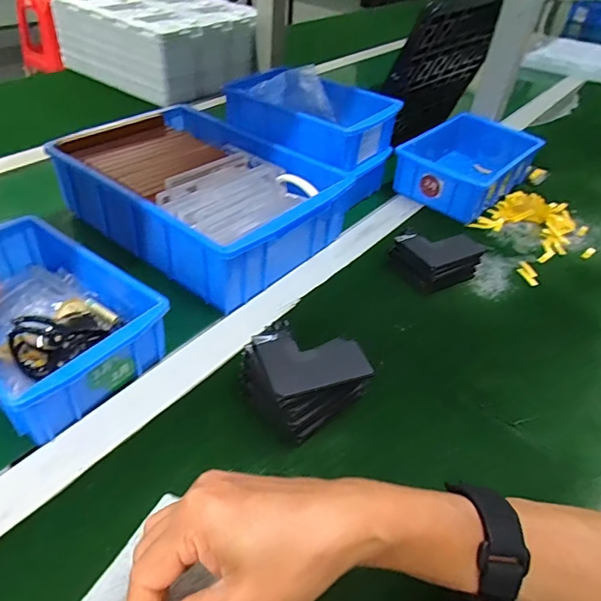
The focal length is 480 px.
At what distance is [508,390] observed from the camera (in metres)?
0.421

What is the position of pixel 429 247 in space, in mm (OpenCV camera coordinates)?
(138, -57, 517)

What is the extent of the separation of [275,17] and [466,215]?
1.833 feet

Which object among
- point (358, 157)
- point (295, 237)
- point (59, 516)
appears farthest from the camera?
point (358, 157)

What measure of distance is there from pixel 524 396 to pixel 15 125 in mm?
825

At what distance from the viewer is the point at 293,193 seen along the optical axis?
0.528 meters

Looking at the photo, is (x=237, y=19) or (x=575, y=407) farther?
(x=237, y=19)

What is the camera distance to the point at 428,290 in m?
0.504

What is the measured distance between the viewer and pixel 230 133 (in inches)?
24.11

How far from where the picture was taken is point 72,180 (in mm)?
542

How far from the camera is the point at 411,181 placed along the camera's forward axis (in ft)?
2.140

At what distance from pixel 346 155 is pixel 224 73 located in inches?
19.74

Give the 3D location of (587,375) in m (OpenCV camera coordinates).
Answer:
(0.258, 0.068, 0.436)

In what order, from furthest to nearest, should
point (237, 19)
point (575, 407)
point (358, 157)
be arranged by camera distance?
point (237, 19) > point (358, 157) > point (575, 407)

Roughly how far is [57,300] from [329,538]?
0.345m

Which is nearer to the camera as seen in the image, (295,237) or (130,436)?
(130,436)

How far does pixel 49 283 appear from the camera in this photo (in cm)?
45.4

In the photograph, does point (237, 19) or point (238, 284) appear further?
point (237, 19)

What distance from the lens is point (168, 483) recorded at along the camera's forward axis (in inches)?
13.46

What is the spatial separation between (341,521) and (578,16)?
217.6 cm

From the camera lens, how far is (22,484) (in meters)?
0.329

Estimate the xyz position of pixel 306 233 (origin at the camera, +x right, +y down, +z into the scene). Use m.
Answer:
(0.006, -0.070, 0.507)

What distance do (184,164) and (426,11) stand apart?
32.8 cm
